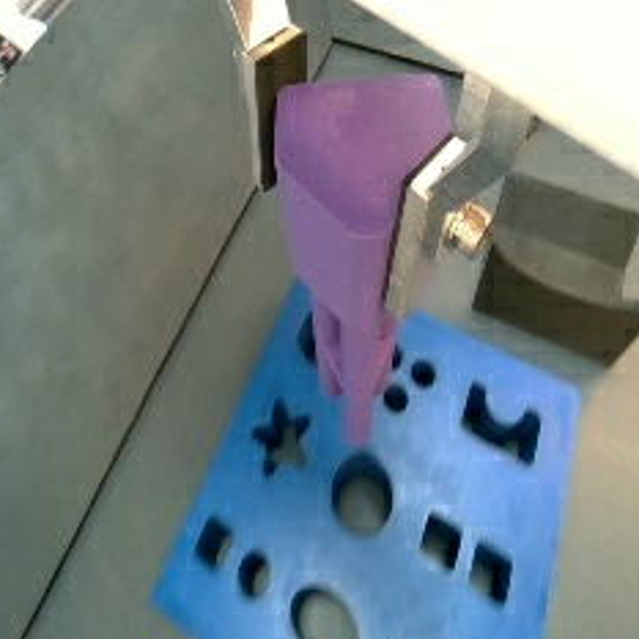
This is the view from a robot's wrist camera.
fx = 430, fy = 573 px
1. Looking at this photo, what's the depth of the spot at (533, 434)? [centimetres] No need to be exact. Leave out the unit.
32
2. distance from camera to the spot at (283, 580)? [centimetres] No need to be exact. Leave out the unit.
28
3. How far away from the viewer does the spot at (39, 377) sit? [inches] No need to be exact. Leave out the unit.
13
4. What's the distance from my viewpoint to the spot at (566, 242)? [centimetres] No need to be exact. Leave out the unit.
41
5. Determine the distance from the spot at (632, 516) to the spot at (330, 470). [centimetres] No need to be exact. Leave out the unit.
23
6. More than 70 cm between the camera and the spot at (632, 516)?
no
